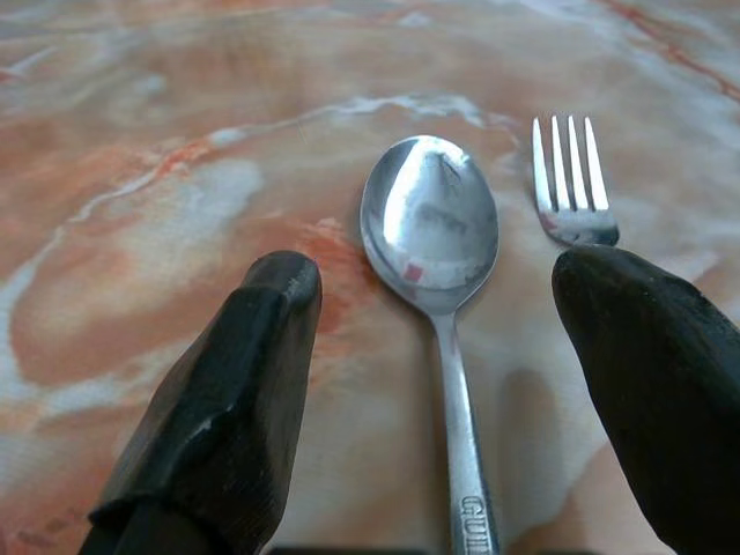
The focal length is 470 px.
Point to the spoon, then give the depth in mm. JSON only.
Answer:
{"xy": [431, 232], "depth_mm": 134}

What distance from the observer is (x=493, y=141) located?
7.29 inches

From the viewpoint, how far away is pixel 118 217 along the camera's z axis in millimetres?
158

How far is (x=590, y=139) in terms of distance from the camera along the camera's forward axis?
0.588 ft

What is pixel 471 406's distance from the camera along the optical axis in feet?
0.36

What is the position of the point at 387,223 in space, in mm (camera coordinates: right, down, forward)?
(5, -14, 136)

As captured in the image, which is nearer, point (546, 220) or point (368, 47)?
point (546, 220)

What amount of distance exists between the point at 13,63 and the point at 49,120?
0.07 m

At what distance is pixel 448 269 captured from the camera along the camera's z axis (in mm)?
130

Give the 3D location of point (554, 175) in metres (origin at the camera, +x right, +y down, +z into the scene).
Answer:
(0.067, -0.035, 0.169)

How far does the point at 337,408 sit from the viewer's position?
0.368 ft

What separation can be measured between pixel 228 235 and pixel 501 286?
0.09 m

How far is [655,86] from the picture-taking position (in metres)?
0.22

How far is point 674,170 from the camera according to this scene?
0.17 meters

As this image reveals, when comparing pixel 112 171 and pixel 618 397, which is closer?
pixel 618 397

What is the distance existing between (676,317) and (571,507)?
55 mm

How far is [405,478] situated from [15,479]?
86 millimetres
